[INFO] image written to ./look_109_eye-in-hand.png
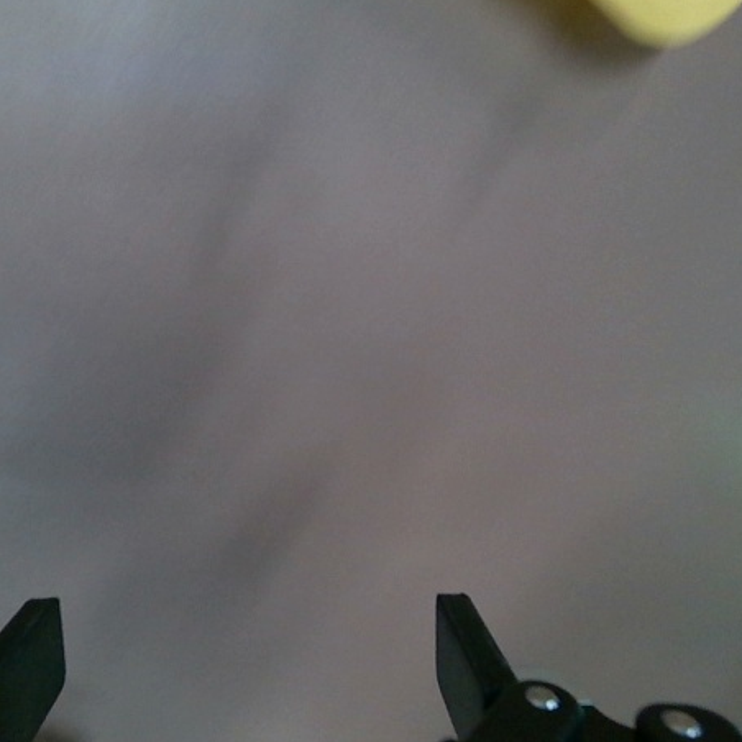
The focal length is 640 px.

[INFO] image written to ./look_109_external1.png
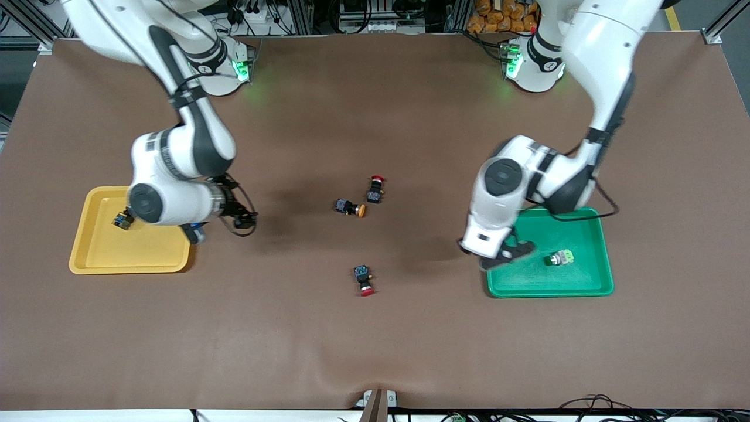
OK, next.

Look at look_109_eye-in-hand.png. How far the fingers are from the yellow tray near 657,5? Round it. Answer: Around 24 centimetres
